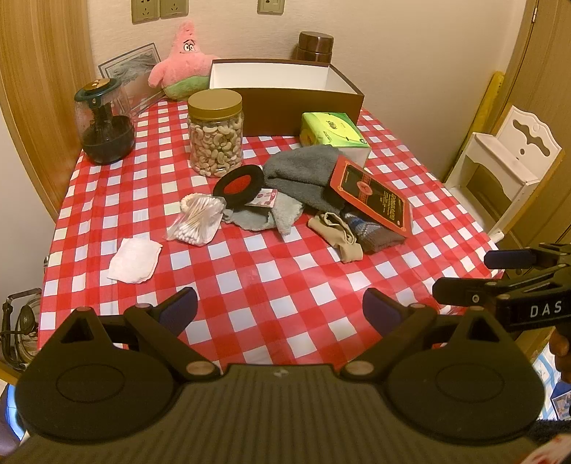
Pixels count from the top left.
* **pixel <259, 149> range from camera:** 55.0 cm
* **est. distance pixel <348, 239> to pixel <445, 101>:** 130.5 cm
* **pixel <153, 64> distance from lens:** 60.2 cm
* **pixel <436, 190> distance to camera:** 53.3 cm
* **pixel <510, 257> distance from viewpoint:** 19.4 cm
